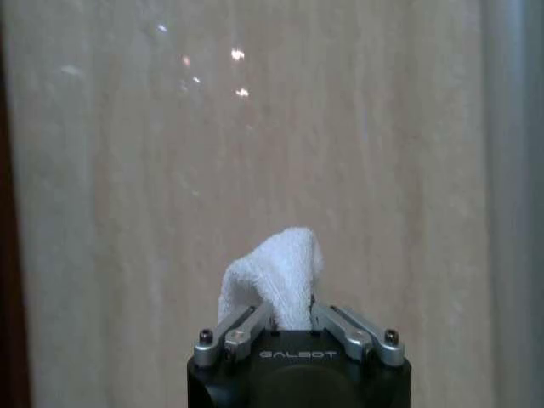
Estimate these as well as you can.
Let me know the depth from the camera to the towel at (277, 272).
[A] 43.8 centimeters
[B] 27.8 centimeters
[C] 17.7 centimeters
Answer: C
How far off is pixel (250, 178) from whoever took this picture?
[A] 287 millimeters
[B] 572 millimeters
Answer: A
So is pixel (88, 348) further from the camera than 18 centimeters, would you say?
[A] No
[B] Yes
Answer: B
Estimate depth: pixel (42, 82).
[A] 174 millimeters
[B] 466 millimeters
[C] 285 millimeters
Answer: C
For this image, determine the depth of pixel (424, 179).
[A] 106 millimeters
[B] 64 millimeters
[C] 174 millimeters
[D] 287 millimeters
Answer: D
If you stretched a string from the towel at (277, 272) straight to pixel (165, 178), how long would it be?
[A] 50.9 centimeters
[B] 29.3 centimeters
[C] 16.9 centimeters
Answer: C
